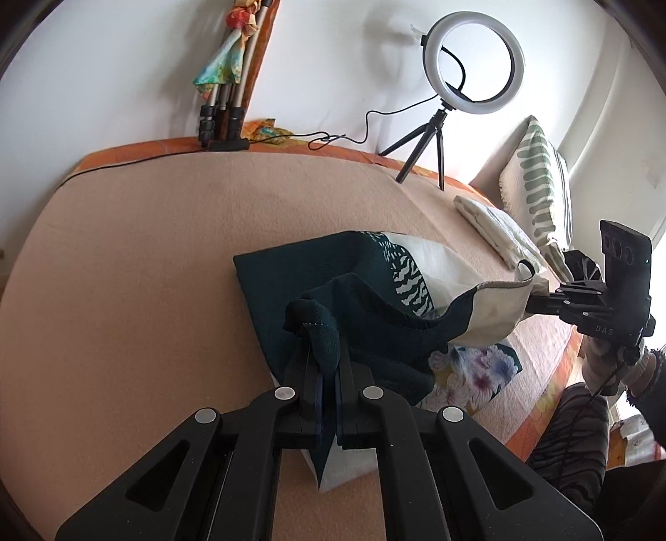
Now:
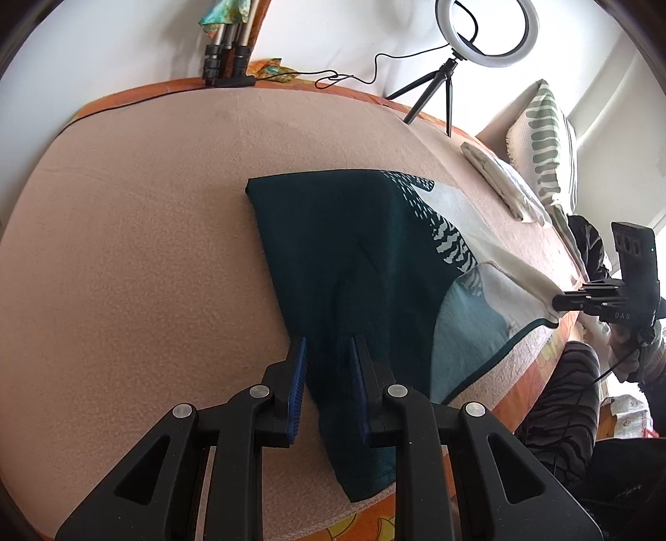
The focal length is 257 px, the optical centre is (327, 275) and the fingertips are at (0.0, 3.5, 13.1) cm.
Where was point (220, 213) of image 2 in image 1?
[210, 295]
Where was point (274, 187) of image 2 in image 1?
[259, 262]
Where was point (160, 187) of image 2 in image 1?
[153, 263]
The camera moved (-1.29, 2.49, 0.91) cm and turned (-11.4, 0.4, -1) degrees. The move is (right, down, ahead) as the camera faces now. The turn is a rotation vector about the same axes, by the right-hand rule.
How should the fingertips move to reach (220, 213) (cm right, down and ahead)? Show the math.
In image 1: (210, 295)
Lens distortion: too large to triangulate
Depth ≈ 17.8 cm
Right of the camera ≈ -8.1 cm
Down from the camera ≈ -4.7 cm
Offset = (right, down, depth) − fingertips = (-8.1, -4.7, 17.8) − (0.0, 3.5, 13.1) = (-8.1, -8.2, 4.7) cm
Would closing now pinch that exact spot? no
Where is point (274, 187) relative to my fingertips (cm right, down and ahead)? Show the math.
In image 1: (259, 262)
Lens distortion: too large to triangulate
Depth ≈ 18.6 cm
Right of the camera ≈ -4.1 cm
Down from the camera ≈ -6.7 cm
Offset = (right, down, depth) − fingertips = (-4.1, -6.7, 18.6) − (0.0, 3.5, 13.1) = (-4.1, -10.2, 5.5) cm
Would closing now pinch that exact spot? no
